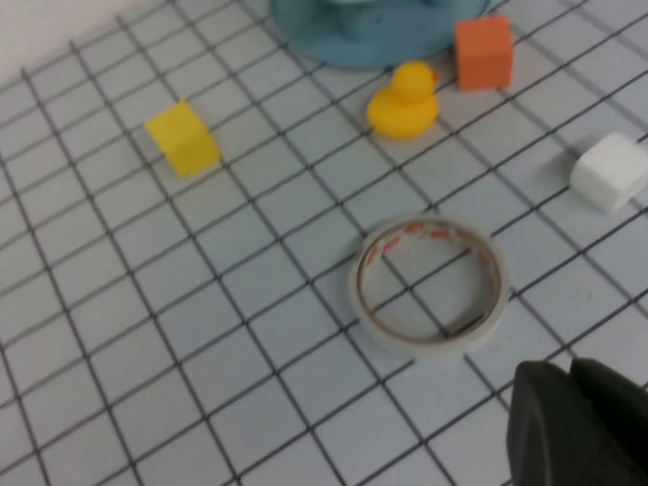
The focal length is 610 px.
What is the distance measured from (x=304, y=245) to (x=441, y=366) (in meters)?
0.118

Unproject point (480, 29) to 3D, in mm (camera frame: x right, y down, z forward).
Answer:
(105, -150, 423)

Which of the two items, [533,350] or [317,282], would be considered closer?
[533,350]

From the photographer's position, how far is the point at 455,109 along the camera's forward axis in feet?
1.435

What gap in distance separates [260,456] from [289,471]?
0.018 metres

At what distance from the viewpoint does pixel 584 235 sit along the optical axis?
14.65 inches

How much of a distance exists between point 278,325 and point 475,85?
22.0 centimetres

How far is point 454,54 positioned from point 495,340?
23.0cm

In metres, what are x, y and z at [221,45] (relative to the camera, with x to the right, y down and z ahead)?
(-0.088, -0.170, 0.516)

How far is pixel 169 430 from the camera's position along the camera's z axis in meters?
0.355

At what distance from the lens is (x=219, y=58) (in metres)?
0.507

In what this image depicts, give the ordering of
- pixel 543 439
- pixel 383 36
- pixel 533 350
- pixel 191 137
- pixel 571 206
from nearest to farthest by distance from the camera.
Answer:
pixel 543 439 → pixel 533 350 → pixel 571 206 → pixel 191 137 → pixel 383 36

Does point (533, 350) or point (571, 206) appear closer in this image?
point (533, 350)

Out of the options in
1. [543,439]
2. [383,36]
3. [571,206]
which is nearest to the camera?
[543,439]

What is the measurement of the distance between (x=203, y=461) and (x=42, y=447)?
101 millimetres

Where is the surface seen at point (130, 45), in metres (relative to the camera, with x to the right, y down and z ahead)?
(-0.170, -0.176, 0.535)

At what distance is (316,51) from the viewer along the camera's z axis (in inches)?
19.00

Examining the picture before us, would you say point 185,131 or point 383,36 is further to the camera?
point 383,36

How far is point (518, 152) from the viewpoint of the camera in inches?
16.15

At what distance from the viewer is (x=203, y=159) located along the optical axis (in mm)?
443

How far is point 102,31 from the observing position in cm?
55.0

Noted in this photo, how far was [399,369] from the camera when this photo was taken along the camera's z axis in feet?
1.149

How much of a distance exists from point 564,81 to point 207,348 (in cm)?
30.4
